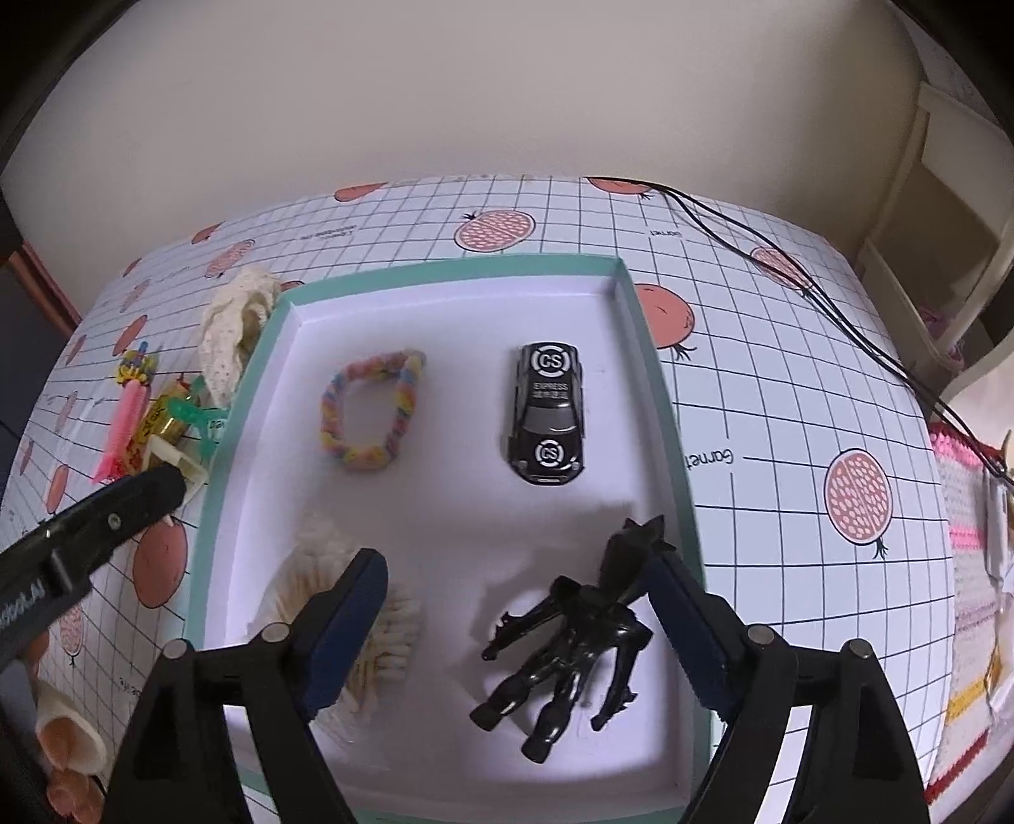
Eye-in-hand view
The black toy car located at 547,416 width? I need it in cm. 3.2 centimetres
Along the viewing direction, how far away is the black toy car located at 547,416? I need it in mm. 170 millimetres
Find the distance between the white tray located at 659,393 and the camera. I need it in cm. 18.1 centimetres
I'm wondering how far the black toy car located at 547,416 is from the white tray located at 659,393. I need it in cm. 6.0 centimetres
